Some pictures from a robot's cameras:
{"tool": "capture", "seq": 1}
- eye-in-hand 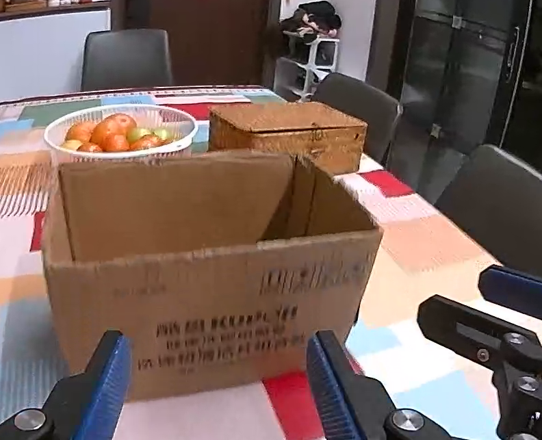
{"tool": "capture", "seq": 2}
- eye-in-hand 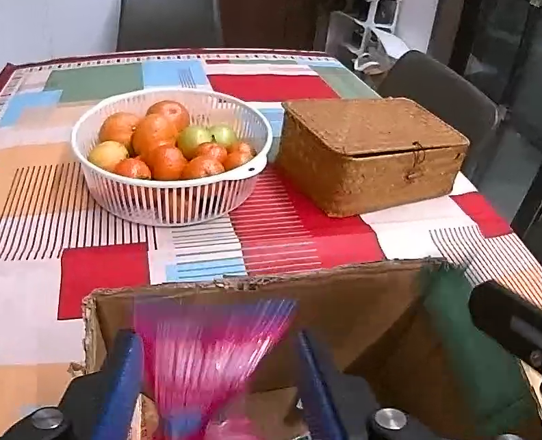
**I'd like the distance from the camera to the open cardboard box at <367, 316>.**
285 millimetres

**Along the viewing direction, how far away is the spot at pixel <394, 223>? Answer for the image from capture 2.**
545 millimetres

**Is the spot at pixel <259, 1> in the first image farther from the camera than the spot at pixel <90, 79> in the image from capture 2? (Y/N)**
Y

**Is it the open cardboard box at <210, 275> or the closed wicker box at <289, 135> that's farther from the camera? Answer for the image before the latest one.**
the closed wicker box

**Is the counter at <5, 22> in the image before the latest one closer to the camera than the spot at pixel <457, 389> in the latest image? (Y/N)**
N

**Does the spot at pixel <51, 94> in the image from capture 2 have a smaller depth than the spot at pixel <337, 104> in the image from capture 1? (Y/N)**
Y

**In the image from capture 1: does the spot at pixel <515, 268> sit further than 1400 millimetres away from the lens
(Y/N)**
N

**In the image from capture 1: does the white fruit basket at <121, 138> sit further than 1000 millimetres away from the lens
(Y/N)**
N

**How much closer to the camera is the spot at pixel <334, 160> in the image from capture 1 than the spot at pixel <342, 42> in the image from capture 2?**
1416 millimetres

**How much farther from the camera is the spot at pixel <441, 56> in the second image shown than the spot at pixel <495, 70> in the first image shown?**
365 millimetres

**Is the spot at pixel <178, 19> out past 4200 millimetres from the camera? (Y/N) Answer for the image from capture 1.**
N

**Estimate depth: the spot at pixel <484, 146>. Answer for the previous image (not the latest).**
723 millimetres

